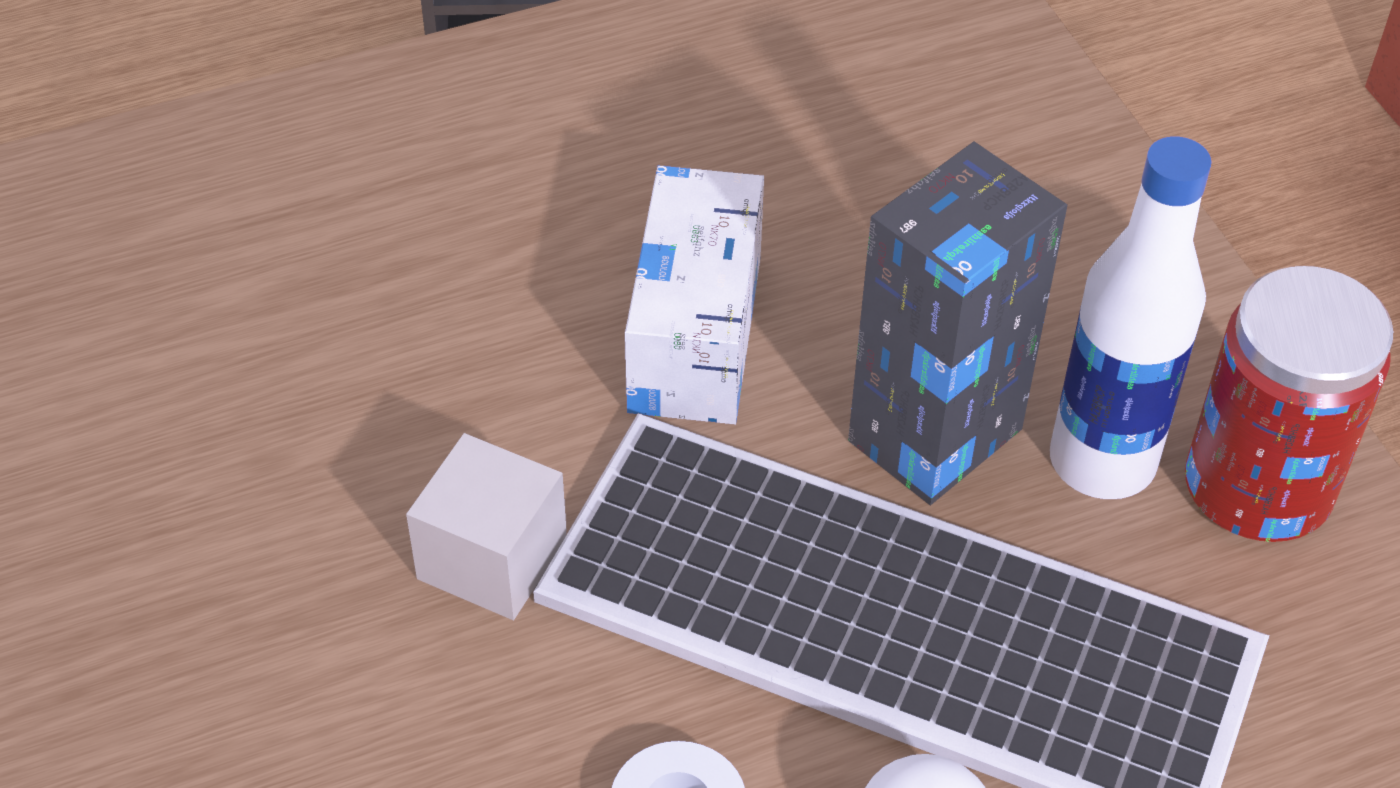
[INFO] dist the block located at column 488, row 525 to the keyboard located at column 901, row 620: 0.217 metres
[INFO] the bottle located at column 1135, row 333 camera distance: 1.073 metres
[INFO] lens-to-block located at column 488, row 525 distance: 1.092 metres
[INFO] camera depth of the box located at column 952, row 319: 1.058 metres
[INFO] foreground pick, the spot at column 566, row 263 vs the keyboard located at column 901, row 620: the keyboard located at column 901, row 620
